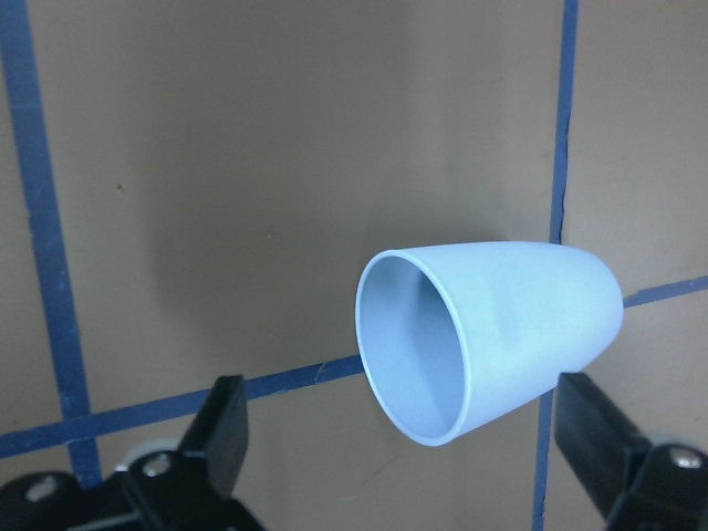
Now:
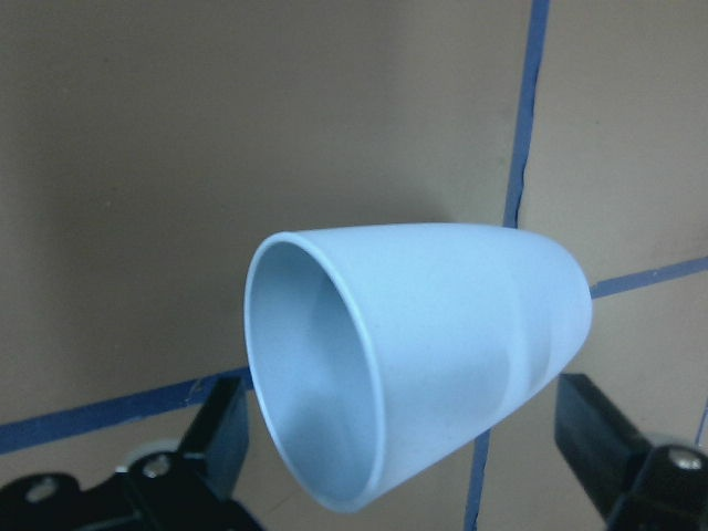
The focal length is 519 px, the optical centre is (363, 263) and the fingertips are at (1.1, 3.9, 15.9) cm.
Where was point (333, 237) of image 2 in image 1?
[429, 252]
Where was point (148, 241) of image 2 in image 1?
[291, 260]
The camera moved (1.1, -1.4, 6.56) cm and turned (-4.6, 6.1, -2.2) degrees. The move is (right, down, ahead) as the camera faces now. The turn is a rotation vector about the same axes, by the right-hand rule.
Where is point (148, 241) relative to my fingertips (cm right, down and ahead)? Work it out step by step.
Same point in image 1: (291, 260)
Lens distortion: small
Corrected for the turn = (291, 260) rotated by (4.6, -6.1, 2.2) degrees = (234, 214)
Disparity in x = 234 - 148 = 86 px
Pixels from centre = 234 - 363 = -129 px
Depth = (focal length * move right - pixels from centre * move ahead) / disparity = (519 * 1.1 - (-129) * 6.56) / 86 = (570.9 - (-846.24)) / 86 = 1417.14 / 86 = 16.5 cm
Right of the camera = (x - centre x) * depth / focal length = (148 - 363) * 16.5 / 519 = -6.8 cm
Down from the camera = (y - centre y) * depth / focal length = (241 - 263) * 16.5 / 519 = -0.7 cm
Offset = (right, down, depth) - fingertips = (-6.8, -0.7, 16.5) - (1.1, 3.9, 15.9) = (-7.9, -4.6, 0.6) cm
Would the fingertips close on that exact spot? no
